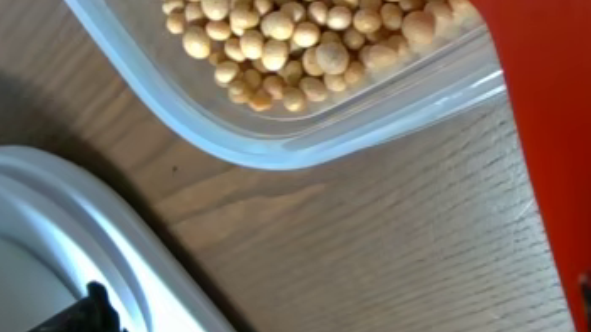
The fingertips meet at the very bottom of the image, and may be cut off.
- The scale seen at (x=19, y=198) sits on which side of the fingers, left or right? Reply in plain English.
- Confirmed: left.
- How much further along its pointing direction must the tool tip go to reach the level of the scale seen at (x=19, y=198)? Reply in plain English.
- Approx. 137mm.
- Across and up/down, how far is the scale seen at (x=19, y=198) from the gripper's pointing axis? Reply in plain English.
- Move the gripper 160mm to the left and 59mm down.
